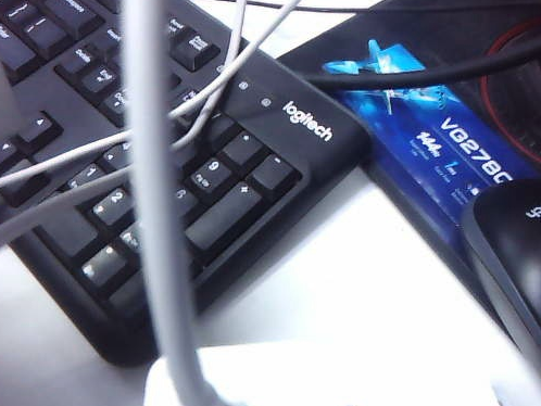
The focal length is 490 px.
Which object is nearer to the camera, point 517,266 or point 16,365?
point 517,266

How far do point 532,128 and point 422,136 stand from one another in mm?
62

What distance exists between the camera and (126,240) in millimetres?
216

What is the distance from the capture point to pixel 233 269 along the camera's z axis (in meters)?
0.21

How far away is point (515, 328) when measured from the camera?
185 millimetres

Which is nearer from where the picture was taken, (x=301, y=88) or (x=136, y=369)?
(x=136, y=369)

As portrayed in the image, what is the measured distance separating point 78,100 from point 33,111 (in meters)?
0.02

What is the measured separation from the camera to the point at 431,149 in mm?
237

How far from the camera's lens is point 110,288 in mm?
208

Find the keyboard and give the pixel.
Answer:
(170, 169)

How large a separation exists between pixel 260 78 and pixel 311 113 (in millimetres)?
36

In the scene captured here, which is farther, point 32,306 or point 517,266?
point 32,306

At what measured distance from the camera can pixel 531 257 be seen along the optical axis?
18.3cm

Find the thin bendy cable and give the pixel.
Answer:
(159, 235)

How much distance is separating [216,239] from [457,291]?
0.359 ft

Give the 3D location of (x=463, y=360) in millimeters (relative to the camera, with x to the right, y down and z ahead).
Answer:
(79, 65, 197)

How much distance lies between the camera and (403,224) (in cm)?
23.8

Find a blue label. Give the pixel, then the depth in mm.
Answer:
(429, 147), 238 mm

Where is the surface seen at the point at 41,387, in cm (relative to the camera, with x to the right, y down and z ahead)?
(-9.6, 7.8, 21.4)

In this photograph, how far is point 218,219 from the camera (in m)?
0.22
